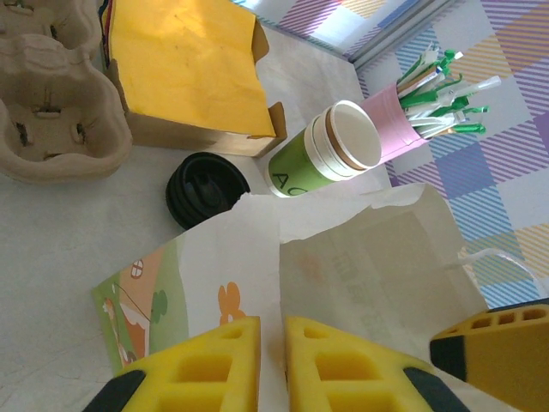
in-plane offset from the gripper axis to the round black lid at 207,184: 70 millimeters to the left, 71 millimeters down
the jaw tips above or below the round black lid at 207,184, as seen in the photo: below
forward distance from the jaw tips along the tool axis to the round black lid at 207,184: 282 millimeters
